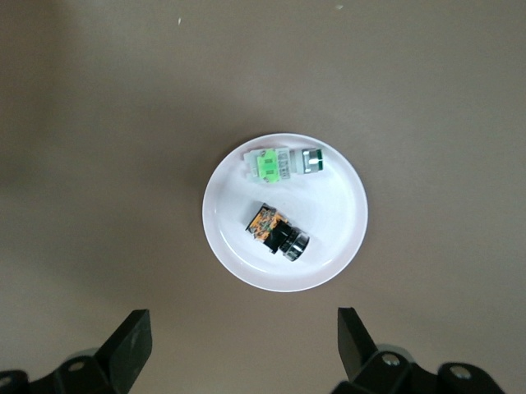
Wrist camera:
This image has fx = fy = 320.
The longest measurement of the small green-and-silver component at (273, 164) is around 3.0 inches.
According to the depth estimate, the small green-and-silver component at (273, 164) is 13.1 inches from the camera.
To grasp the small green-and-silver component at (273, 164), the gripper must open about 1.3 inches.
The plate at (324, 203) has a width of 7.3 inches.
